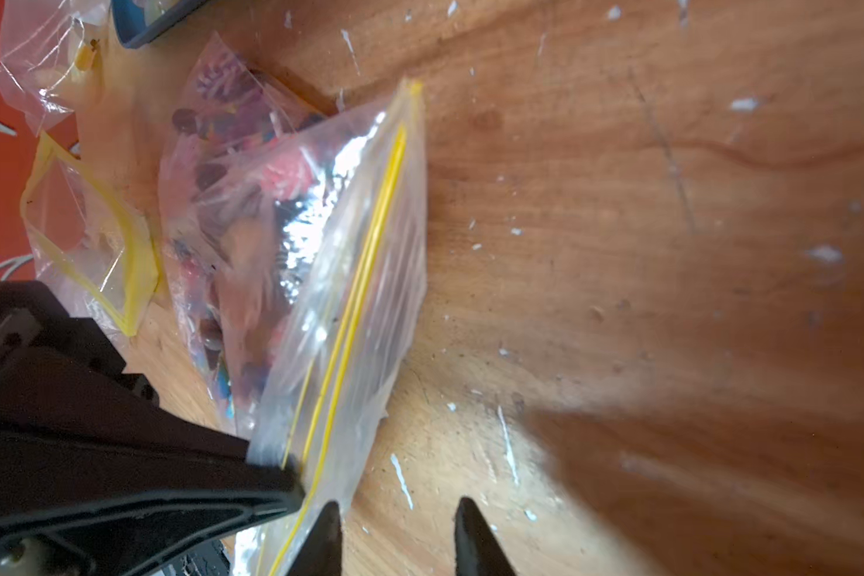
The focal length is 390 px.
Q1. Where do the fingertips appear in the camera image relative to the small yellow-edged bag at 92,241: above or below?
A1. In the camera image, the fingertips are below the small yellow-edged bag at 92,241.

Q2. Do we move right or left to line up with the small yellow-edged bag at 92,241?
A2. Looks like left.

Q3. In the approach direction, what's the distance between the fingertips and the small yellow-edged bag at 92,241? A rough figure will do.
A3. The small yellow-edged bag at 92,241 is 24 cm ahead.

